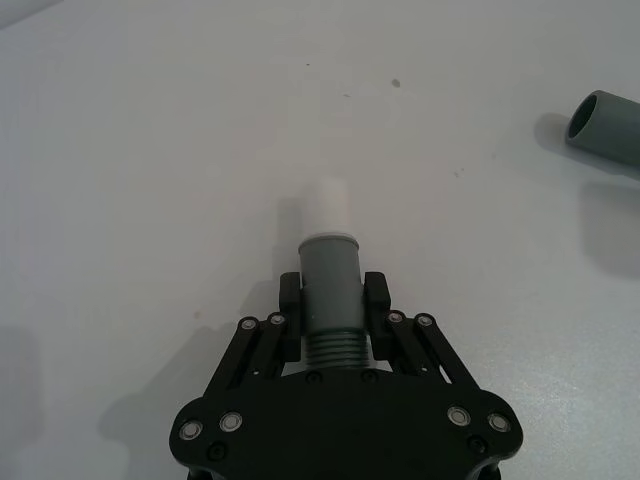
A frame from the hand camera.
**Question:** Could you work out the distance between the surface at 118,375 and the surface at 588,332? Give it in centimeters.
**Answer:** 20.1 cm

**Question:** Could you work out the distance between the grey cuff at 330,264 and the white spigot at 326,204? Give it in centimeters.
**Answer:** 2.7 cm

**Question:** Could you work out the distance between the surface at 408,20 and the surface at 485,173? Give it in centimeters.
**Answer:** 11.0 cm

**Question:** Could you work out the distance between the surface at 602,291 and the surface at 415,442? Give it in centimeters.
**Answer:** 14.9 cm

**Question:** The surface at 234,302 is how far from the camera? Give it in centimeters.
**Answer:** 15.9 cm

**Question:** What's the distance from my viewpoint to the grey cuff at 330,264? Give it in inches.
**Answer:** 6.4 in

